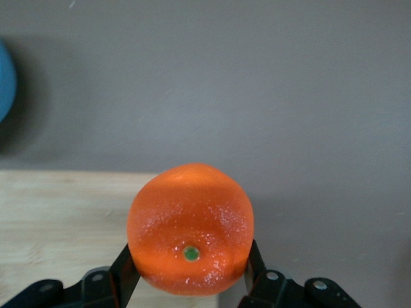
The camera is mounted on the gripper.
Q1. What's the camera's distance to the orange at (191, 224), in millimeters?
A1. 119 mm

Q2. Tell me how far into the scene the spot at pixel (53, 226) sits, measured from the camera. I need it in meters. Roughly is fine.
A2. 0.24 m

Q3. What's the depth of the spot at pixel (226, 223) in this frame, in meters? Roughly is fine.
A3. 0.12 m

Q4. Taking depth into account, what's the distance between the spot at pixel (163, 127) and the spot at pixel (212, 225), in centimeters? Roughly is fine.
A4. 17 cm

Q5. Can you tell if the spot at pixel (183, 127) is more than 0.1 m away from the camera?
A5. yes

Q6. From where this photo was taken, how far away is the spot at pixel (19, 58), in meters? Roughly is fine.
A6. 0.26 m

